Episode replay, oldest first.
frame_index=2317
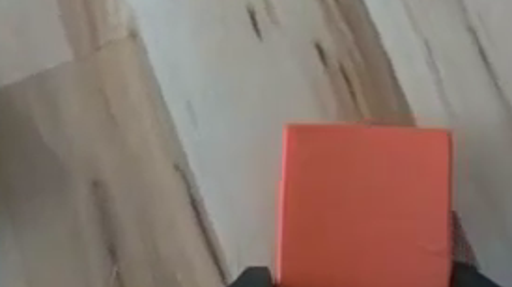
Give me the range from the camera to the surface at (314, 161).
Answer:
approx. 10.3 centimeters
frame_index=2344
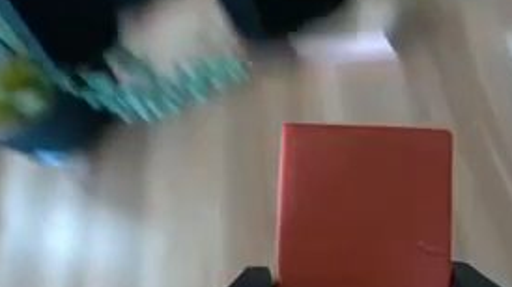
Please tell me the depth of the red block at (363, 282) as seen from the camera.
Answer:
approx. 9.3 centimeters
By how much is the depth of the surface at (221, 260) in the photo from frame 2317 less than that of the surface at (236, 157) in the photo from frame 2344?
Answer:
24.1 centimeters
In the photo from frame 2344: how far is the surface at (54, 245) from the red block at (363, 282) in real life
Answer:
approx. 35.8 centimeters
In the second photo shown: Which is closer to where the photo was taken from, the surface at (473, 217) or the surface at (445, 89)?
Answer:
the surface at (473, 217)
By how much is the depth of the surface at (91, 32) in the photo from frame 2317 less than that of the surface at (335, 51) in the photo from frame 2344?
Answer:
22.6 centimeters
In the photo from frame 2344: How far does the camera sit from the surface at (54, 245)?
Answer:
approx. 41.4 centimeters
